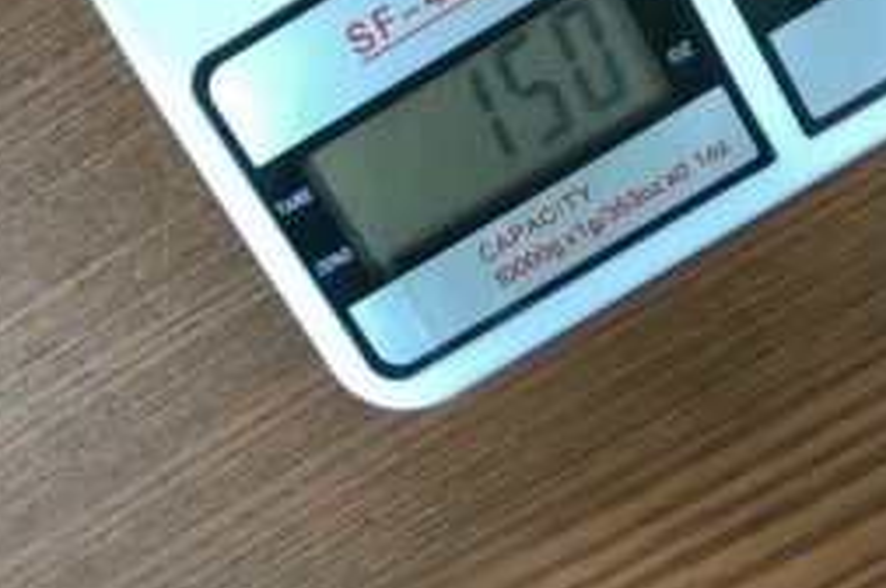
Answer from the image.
width check, the display at (464, 145) vs 1.3 inches: is it wider
True or false?
False
depth from camera for the display at (464, 145)
Answer in inches.
About 6.5 inches from the camera.
Longest visible extent of the display at (464, 145)? Answer in inches.
I'd say 2.0 inches.
Give the 3D distance separating the display at (464, 145) and the scale at (520, 43). Answer in inches.
It comes to 0.7 inches.
